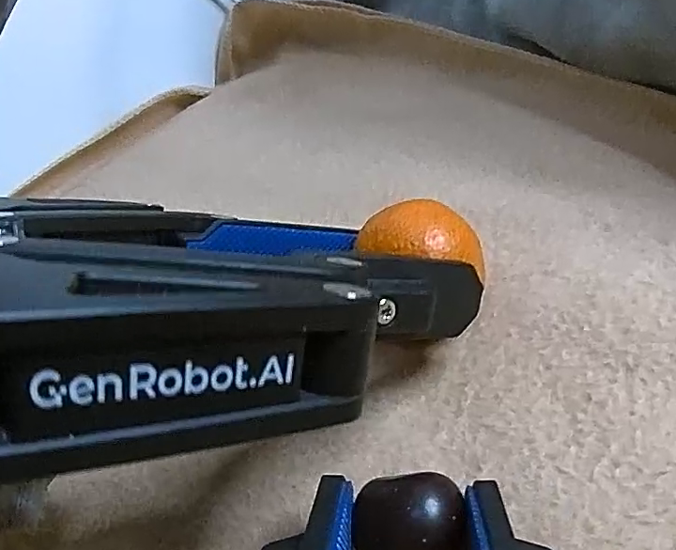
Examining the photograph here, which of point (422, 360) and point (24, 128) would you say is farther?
point (24, 128)

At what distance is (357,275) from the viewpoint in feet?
0.332

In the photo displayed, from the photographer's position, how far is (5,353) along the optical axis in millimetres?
50

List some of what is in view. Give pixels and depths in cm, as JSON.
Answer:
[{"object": "small dark round fruit", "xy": [408, 528], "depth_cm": 10.4}]

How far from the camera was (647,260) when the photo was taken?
0.155 m

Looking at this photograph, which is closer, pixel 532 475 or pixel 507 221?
pixel 532 475

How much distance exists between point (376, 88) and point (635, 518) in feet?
0.716

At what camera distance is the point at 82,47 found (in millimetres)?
273

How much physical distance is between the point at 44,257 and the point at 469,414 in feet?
0.344

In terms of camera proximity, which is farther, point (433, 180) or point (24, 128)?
point (24, 128)

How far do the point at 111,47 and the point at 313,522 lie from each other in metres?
0.280

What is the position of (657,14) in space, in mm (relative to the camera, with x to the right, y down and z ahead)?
(107, -95, 165)

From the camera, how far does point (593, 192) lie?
0.182 meters

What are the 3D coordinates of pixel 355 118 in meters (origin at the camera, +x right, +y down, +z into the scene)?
(0.007, -0.070, 0.254)

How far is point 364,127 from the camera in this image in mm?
245

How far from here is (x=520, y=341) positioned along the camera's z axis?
150 mm

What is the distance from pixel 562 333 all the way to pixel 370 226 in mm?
60

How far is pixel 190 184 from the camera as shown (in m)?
0.252
